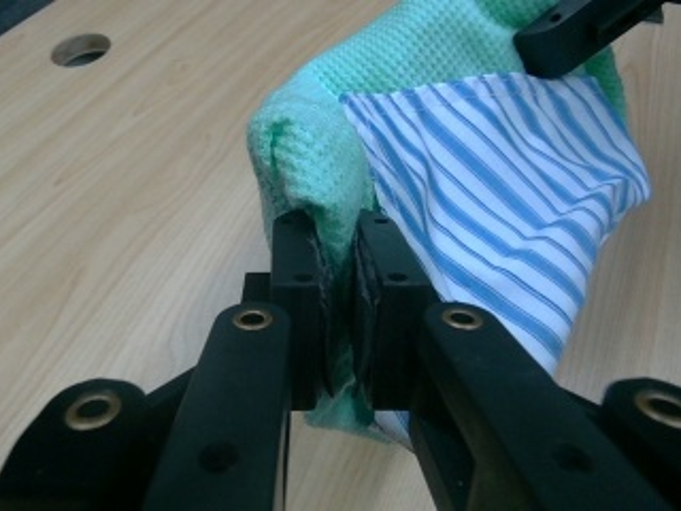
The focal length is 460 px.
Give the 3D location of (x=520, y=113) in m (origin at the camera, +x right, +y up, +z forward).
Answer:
(0.058, 0.046, 0.155)

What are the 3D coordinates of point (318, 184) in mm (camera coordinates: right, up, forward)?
(-5, 15, 99)

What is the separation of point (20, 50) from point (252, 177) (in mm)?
260

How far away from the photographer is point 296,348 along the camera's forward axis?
0.278 ft

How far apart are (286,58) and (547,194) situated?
0.891 ft

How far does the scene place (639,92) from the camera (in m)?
0.335

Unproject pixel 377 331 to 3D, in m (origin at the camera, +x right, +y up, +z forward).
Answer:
(0.006, -0.013, 0.082)

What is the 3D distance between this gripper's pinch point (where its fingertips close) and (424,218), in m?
0.034

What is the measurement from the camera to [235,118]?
317 mm

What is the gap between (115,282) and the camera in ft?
0.784

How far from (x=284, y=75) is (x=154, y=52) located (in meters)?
0.114

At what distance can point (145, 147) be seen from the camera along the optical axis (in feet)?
0.979

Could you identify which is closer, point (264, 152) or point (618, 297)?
point (264, 152)

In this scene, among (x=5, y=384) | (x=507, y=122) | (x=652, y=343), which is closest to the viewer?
(x=507, y=122)

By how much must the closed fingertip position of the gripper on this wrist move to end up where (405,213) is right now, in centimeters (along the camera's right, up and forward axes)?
(1.8, 1.4, 1.9)

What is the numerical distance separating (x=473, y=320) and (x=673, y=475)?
0.099 feet

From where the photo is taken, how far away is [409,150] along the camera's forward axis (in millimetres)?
138

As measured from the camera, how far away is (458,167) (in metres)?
0.142

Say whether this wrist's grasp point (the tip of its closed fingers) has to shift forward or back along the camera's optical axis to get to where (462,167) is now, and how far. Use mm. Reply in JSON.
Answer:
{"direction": "forward", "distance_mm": 31}

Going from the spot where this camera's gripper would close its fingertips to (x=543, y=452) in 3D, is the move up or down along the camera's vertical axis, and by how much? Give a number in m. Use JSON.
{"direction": "down", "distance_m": 0.019}

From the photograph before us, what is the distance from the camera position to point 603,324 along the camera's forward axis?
233mm

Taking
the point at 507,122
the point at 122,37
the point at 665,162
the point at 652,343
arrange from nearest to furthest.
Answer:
the point at 507,122, the point at 652,343, the point at 665,162, the point at 122,37

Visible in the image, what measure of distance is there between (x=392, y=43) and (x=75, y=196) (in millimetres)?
224

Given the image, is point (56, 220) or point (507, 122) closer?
point (507, 122)

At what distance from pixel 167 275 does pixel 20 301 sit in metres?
0.079

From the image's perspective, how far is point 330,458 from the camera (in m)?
0.193

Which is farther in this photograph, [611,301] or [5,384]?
[611,301]
